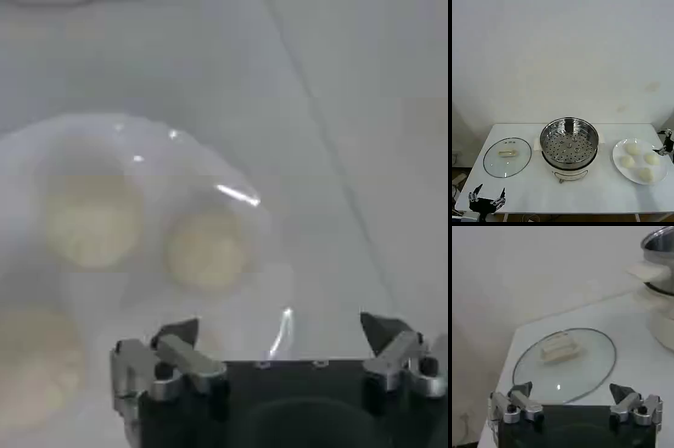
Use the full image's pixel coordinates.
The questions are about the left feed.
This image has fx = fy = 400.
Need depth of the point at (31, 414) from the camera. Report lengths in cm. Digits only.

29.2

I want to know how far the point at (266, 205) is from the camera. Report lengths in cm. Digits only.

45.6

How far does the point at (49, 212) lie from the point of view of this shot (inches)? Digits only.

13.2

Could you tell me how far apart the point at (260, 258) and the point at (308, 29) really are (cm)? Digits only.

30.9

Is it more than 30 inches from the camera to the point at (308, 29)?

No.

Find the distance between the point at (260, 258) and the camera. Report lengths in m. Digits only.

0.418

